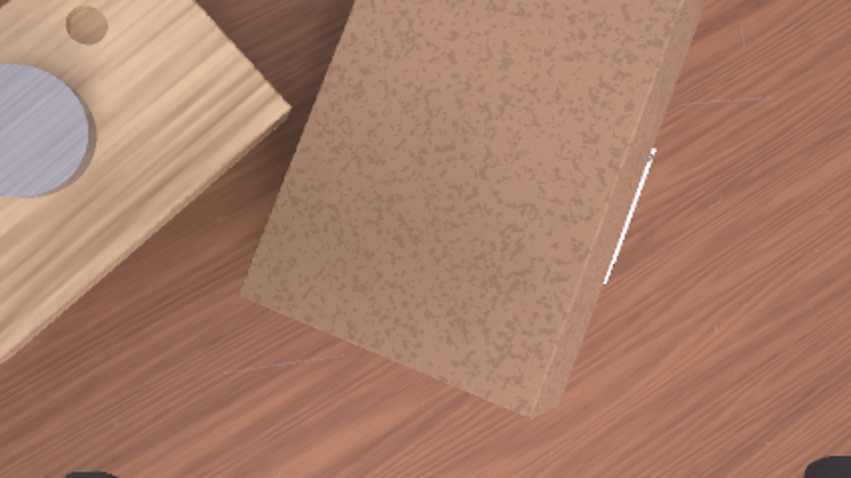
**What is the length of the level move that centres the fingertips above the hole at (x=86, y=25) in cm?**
9.3

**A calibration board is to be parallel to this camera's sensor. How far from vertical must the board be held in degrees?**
77

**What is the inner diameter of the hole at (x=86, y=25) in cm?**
0.9

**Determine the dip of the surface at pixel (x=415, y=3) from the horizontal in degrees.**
31

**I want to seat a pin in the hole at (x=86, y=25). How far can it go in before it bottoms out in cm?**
0.4

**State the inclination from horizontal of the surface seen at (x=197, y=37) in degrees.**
0

